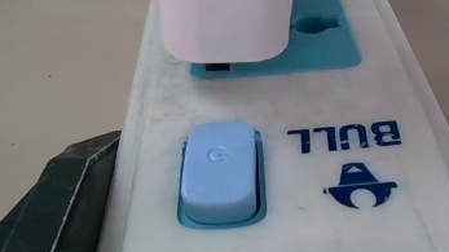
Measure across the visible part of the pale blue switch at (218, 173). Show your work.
True size ≈ 1.1 cm
Endpoints: (181, 173), (256, 173)
Size in pixels = 256 - 181 = 75 px
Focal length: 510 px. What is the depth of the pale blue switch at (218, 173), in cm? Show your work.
Distance from the camera = focal length × true size / size in pixels = 510 × 1.1 / 75 = 7.5 cm
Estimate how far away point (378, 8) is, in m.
0.11
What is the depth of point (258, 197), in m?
0.07
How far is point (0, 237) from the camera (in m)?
0.07
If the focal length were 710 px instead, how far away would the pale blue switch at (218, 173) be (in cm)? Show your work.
Distance from the camera = focal length × true size / size in pixels = 710 × 1.1 / 75 = 10.4 cm
